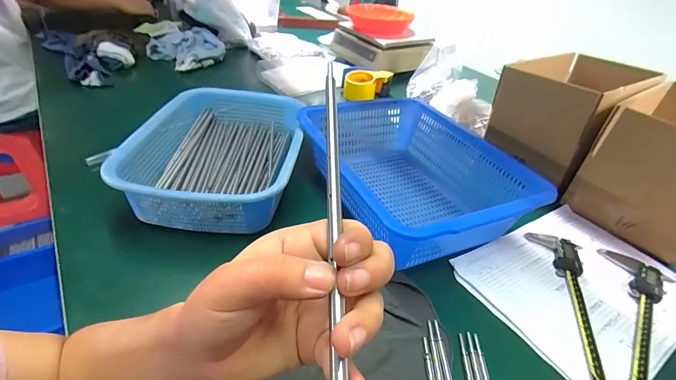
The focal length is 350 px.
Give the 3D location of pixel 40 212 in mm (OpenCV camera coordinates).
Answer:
(-1013, 76, 1208)

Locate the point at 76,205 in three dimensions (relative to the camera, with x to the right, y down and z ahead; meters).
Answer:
(-0.367, 0.022, 0.499)

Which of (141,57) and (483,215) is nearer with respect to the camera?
(483,215)

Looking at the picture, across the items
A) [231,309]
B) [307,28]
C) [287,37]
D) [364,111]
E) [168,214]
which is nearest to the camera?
[231,309]

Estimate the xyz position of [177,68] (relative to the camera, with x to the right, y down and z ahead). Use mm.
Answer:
(-413, -313, 915)

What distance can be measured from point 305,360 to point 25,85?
120.5 centimetres

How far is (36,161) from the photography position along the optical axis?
1.096 metres

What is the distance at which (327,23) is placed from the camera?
1.319m

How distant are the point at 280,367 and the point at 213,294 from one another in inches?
2.42

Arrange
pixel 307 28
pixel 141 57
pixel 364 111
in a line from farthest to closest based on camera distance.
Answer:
pixel 307 28 > pixel 141 57 > pixel 364 111

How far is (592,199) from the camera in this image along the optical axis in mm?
586

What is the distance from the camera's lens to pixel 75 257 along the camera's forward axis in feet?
1.460

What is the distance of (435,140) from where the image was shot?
0.671 metres

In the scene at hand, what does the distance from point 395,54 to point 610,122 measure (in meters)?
0.612

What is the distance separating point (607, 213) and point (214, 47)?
0.997 m

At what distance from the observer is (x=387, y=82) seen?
3.148ft

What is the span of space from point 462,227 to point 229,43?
0.979 meters

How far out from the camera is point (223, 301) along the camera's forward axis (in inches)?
6.25

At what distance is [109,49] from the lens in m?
0.864

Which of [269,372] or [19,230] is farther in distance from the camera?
[19,230]

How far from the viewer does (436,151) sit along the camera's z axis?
2.195 ft

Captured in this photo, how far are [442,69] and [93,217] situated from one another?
82.5 cm
